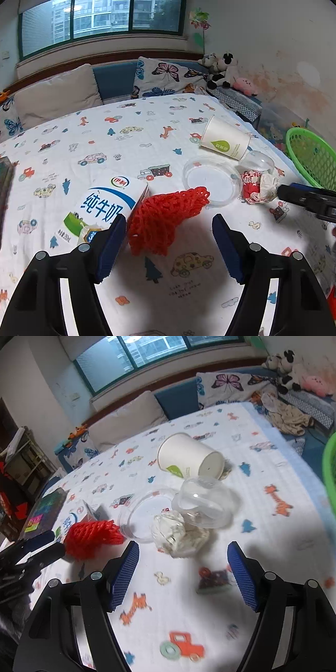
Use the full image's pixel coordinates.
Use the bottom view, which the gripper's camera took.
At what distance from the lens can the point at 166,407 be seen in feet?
3.414

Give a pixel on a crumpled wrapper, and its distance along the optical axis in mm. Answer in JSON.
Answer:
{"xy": [179, 536], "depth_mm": 135}

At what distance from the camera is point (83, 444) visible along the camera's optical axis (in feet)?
3.910

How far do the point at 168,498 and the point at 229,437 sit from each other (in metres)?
0.179

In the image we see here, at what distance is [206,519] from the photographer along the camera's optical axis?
0.503ft

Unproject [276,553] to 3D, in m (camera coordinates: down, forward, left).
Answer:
(0.050, 0.127, -0.107)

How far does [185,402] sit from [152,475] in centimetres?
98.6

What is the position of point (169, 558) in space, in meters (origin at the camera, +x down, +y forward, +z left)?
(0.064, 0.180, -0.001)

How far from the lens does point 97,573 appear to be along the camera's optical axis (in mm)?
77

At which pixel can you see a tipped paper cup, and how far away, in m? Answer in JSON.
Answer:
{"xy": [189, 457], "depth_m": 0.201}

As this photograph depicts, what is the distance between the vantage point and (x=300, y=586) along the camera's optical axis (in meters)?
0.057

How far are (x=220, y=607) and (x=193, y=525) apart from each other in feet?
0.280

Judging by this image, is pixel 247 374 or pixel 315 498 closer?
pixel 315 498

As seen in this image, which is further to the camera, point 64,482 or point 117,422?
point 117,422

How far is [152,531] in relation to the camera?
15.1 centimetres

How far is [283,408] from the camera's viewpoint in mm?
652

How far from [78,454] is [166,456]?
1.355 meters

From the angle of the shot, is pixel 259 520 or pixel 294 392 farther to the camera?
pixel 294 392

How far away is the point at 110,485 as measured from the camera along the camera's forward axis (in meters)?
0.359
